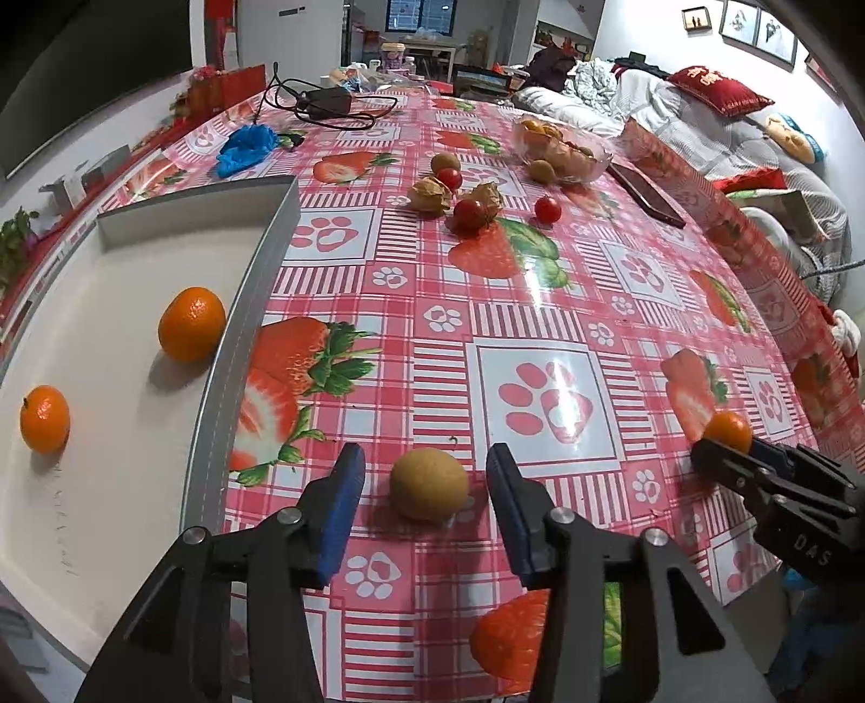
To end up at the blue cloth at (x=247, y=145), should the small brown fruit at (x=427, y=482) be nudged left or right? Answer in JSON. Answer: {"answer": "left"}
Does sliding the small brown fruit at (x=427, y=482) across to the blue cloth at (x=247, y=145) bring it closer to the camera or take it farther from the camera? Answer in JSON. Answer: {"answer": "farther"}
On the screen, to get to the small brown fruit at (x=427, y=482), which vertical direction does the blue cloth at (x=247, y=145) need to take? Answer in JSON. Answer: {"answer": "down"}
